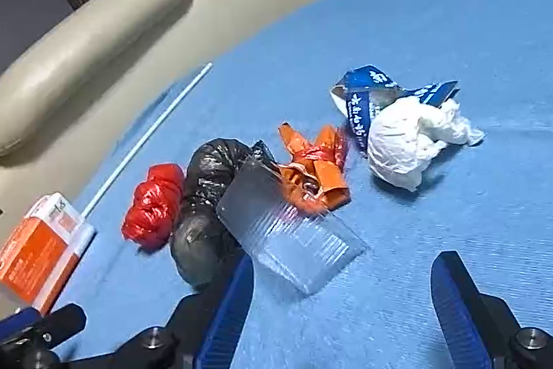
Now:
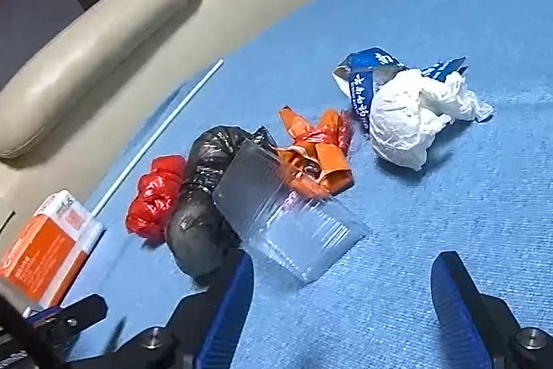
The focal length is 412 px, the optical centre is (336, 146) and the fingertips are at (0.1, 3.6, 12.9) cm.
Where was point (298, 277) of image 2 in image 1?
[299, 289]
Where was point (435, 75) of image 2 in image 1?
[429, 98]
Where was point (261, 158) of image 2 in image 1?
[263, 175]
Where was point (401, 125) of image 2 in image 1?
[399, 150]
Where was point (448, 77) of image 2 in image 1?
[444, 104]
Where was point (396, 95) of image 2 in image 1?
[396, 122]
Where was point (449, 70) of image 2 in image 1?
[442, 93]
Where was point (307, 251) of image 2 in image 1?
[307, 264]
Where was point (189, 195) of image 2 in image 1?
[192, 208]
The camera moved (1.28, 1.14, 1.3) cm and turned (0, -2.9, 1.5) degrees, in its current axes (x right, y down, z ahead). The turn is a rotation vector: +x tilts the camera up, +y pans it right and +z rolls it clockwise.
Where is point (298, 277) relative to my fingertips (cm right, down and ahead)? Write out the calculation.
In image 1: (299, 289)
Lens distortion: small
Corrected for the turn = (299, 289) rotated by (0, 2.9, -1.5) degrees = (324, 289)
Disparity in x = 324 - 298 = 26 px
Pixels from centre = 324 - 336 = -12 px
Depth = (focal length * move right - pixels from centre * move ahead) / disparity = (412 * 1.28 - (-12) * 1.3) / 26 = (527.36 - (-15.6)) / 26 = 542.96 / 26 = 20.9 cm
Right of the camera ≈ -2.0 cm
Down from the camera ≈ 6.9 cm
Offset = (right, down, depth) - fingertips = (-2.0, 6.9, 20.9) - (0.1, 3.6, 12.9) = (-2.1, 3.3, 8.0) cm
Would the fingertips close on that exact spot? no
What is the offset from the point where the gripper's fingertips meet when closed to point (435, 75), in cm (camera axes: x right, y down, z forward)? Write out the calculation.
In image 1: (429, 98)
Lens distortion: small
Corrected for the turn = (429, 98) rotated by (0, 2.9, -1.5) degrees = (450, 95)
Disparity in y = 95 - 75 = 20 px
Pixels from centre = 95 - 146 = -51 px
Depth = (focal length * move down - pixels from centre * move ahead) / disparity = (412 * 1.14 - (-51) * 1.3) / 20 = (469.68 - (-66.3)) / 20 = 535.98 / 20 = 26.8 cm
Right of the camera ≈ 6.6 cm
Down from the camera ≈ -4.8 cm
Offset = (right, down, depth) - fingertips = (6.6, -4.8, 26.8) - (0.1, 3.6, 12.9) = (6.5, -8.4, 13.9) cm
Would the fingertips close on that exact spot? no
